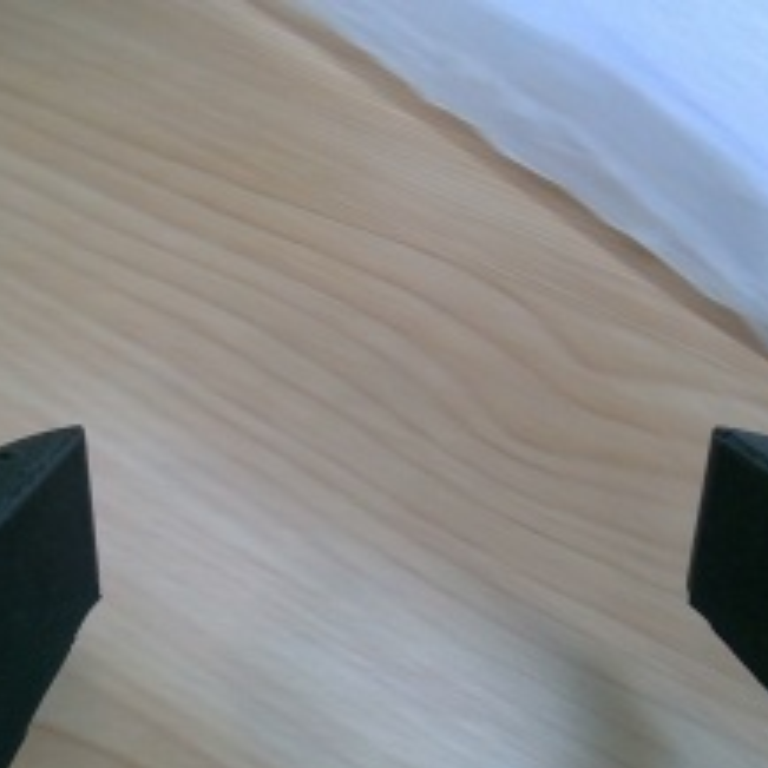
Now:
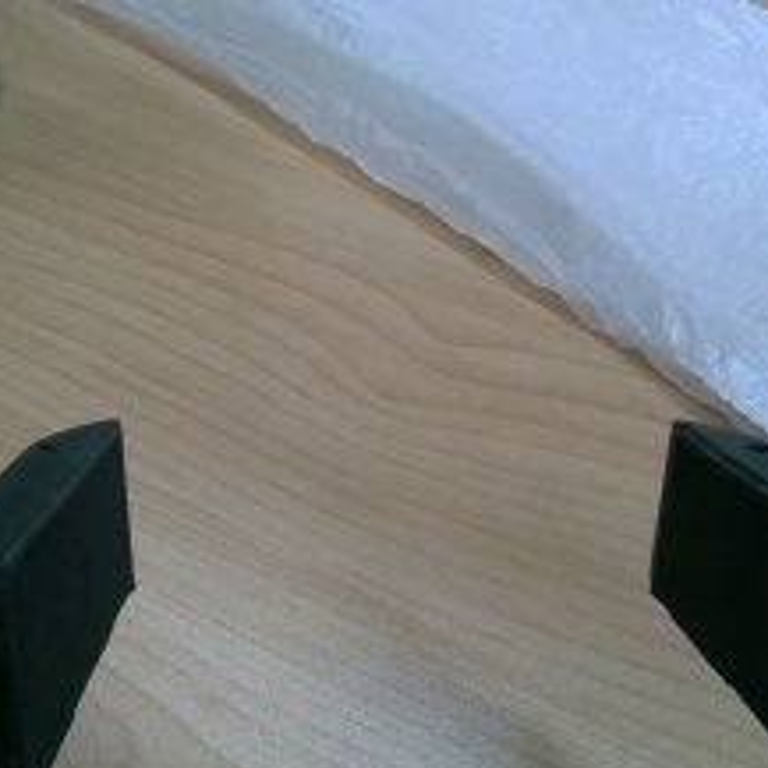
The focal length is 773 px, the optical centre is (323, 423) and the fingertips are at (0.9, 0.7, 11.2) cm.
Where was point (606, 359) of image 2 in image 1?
out of view
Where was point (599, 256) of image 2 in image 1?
out of view
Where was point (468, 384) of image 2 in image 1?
[624, 427]
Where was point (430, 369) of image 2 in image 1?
[574, 405]
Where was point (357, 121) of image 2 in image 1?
[485, 81]
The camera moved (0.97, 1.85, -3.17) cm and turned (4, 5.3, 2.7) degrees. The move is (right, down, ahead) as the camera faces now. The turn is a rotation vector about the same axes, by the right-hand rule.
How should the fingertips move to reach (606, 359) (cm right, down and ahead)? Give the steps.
Match in image 1: out of view, so can't triangulate
Depth by eye ≈ 18.8 cm
Right of the camera = (x − centre x) × depth ÷ focal length = (606 − 323) × 18.8 ÷ 773 = 6.9 cm
Down from the camera = (y − centre y) × depth ÷ focal length = (359 − 423) × 18.8 ÷ 773 = -1.6 cm
From the fingertips = (right, down, depth) − fingertips = (6.9, -1.6, 18.8) − (0.9, 0.7, 11.2) = (6.0, -2.3, 7.6) cm
Would closing now pinch that exact spot? no
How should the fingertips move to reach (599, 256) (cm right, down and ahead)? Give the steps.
Match in image 1: out of view, so can't triangulate
Depth by eye ≈ 20.4 cm
Right of the camera = (x − centre x) × depth ÷ focal length = (599 − 323) × 20.4 ÷ 773 = 7.3 cm
Down from the camera = (y − centre y) × depth ÷ focal length = (256 − 423) × 20.4 ÷ 773 = -4.4 cm
From the fingertips = (right, down, depth) − fingertips = (7.3, -4.4, 20.4) − (0.9, 0.7, 11.2) = (6.4, -5.1, 9.2) cm
Would closing now pinch that exact spot? no
